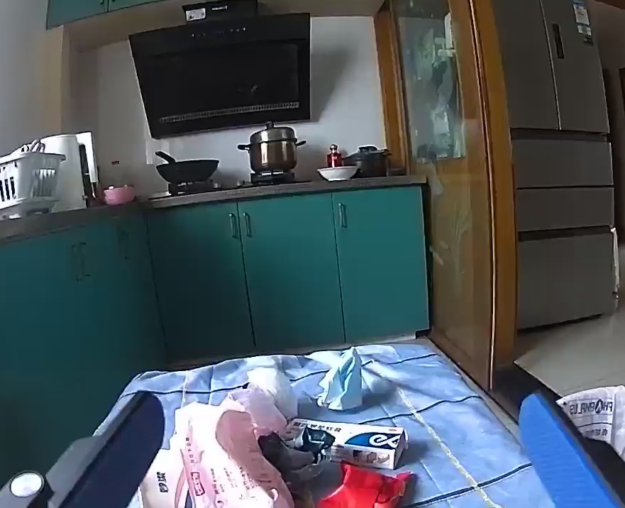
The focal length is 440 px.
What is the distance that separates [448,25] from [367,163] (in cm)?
80.8

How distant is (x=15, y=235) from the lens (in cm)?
80.4

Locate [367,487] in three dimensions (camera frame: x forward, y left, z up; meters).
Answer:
(0.354, -0.047, -0.211)

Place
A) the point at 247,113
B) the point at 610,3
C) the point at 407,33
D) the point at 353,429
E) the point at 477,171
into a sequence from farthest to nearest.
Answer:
the point at 610,3
the point at 247,113
the point at 407,33
the point at 477,171
the point at 353,429

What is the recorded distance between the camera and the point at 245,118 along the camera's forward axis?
2.326 meters

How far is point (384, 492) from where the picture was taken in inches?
13.92

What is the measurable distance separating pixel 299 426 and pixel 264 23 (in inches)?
78.43

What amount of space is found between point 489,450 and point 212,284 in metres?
1.674

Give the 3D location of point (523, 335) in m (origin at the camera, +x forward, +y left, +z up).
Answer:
(1.959, -1.043, -0.401)

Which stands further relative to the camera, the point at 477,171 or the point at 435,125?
the point at 435,125

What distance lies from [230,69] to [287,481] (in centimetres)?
211.5

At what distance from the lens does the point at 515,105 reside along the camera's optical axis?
5.945 feet

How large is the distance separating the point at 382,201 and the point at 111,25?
5.765ft

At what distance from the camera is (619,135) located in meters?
4.020

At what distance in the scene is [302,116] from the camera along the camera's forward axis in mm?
2379

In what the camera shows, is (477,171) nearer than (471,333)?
Yes

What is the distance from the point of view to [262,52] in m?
2.053

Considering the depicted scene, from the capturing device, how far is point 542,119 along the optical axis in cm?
183.1

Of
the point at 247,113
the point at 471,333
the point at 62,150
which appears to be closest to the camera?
the point at 62,150

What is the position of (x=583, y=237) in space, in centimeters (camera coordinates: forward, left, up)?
(192.1, -137.5, 9.8)

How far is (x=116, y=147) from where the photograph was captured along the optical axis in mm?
2295

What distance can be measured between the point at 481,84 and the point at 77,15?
6.470ft

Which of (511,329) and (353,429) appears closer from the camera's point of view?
(353,429)
